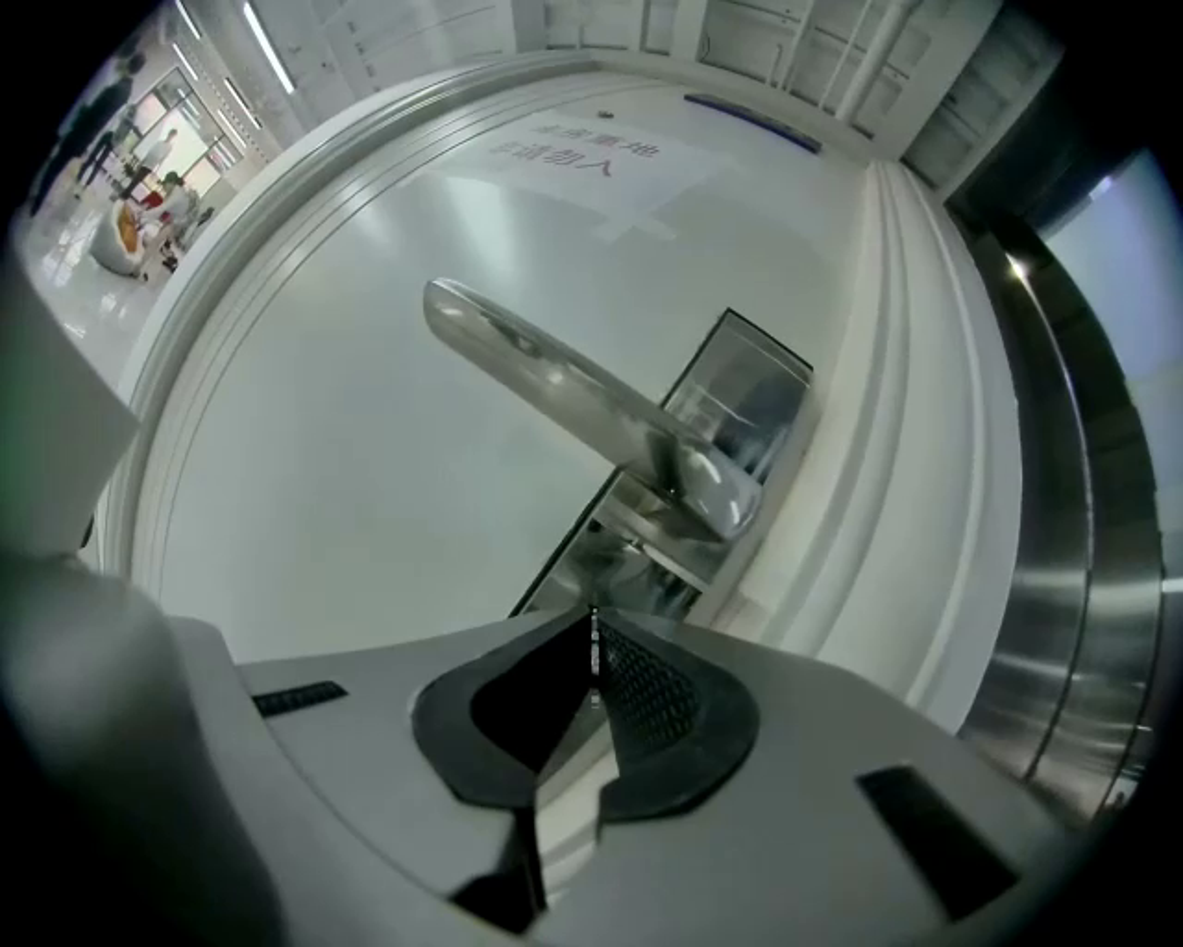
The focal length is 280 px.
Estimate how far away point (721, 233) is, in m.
0.17
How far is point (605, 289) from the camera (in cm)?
16.0
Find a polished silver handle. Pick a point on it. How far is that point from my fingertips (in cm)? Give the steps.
Where the fingertips would meet: pixel (577, 603), depth ≈ 10.7 cm
Polished silver handle: pixel (708, 494), depth ≈ 7.1 cm
Forward = object depth − fingertip depth = 7.1 − 10.7 = -3.6 cm
Right of the fingertips ≈ 3.7 cm
Down from the fingertips ≈ -4.7 cm
Total distance = √(forward² + right² + down²) = √((-3.6)² + 3.7² + (-4.7)²) = 7.0 cm
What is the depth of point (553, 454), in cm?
14.0
